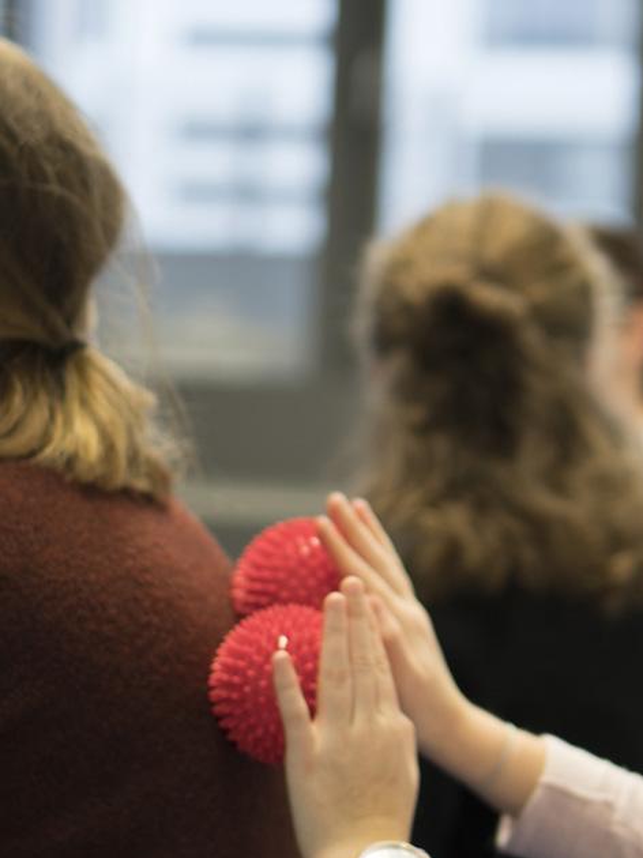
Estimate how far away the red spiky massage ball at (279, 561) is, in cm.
209.2
